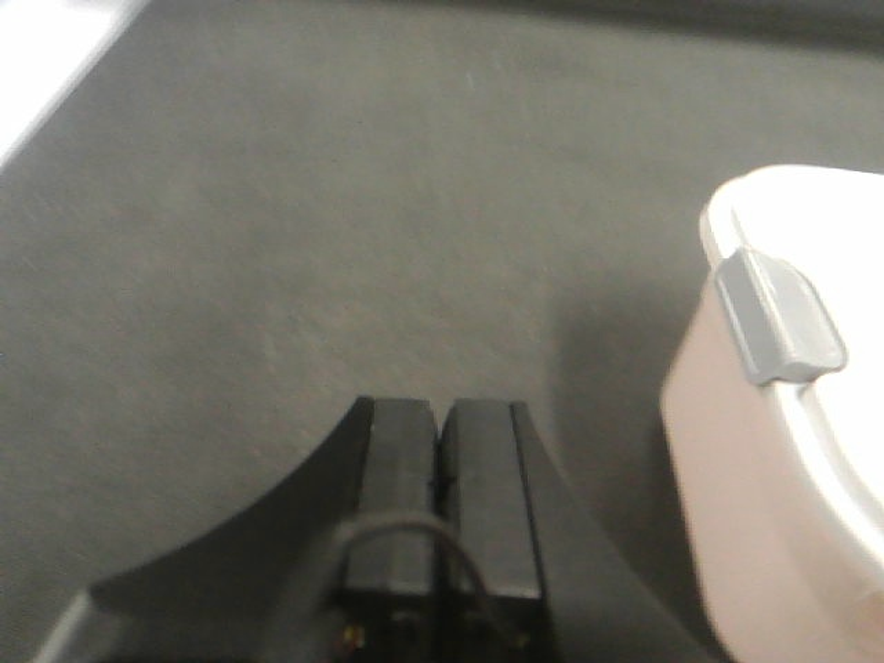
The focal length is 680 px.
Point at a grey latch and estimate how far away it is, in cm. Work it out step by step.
Pixel: (776, 319)
Edge pixels: (731, 331), (819, 298)
Size in pixels = √((819 − 731)² + (331 − 298)²) = 94 px
Real size ≈ 3.6 cm
Depth = focal length × real size / size in pixels = 680 × 3.6 / 94 = 26.0 cm
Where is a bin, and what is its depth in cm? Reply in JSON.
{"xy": [774, 525], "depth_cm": 26.6}
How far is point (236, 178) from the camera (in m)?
0.55
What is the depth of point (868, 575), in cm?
21.0
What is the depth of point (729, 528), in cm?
30.8
